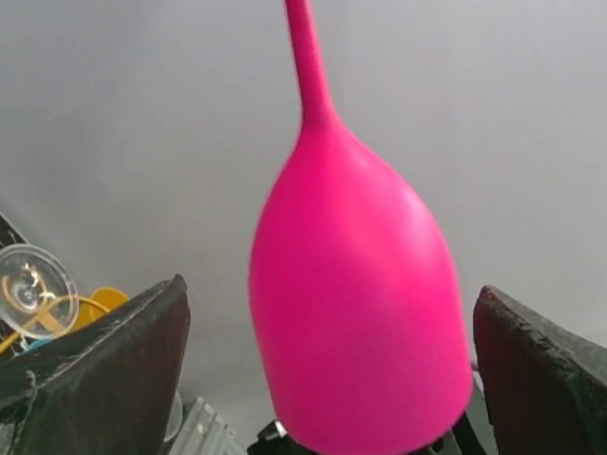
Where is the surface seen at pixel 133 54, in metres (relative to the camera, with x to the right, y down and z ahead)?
(-0.238, -0.242, 0.818)

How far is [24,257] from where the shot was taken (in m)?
0.412

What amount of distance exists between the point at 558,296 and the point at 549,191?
0.549ft

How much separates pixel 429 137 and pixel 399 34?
0.142 metres

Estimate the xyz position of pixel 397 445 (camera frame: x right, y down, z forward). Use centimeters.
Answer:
(3.4, 7.7, 20.7)

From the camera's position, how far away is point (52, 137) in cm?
88.5

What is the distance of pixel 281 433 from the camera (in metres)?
0.411

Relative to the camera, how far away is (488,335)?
0.125 meters

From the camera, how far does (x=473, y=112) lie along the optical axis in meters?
0.763

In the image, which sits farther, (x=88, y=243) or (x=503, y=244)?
(x=88, y=243)

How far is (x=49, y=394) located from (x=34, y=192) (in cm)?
92.9

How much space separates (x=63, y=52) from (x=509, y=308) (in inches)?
33.94

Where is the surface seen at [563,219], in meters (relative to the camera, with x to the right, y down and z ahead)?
(0.365, -0.011, 0.801)

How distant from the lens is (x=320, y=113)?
18.1 cm

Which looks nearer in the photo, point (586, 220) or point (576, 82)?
point (576, 82)

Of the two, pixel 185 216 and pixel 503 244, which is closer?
pixel 503 244

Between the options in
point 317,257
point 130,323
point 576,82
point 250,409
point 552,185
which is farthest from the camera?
point 250,409

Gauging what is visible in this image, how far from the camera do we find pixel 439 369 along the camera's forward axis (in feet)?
0.667

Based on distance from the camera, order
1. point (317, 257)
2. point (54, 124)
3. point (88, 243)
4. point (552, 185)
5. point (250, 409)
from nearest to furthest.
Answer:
point (317, 257) < point (552, 185) < point (54, 124) < point (88, 243) < point (250, 409)

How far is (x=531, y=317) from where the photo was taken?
0.358ft

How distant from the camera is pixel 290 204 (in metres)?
0.193

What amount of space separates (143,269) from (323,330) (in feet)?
2.593

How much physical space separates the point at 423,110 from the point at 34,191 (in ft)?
1.983
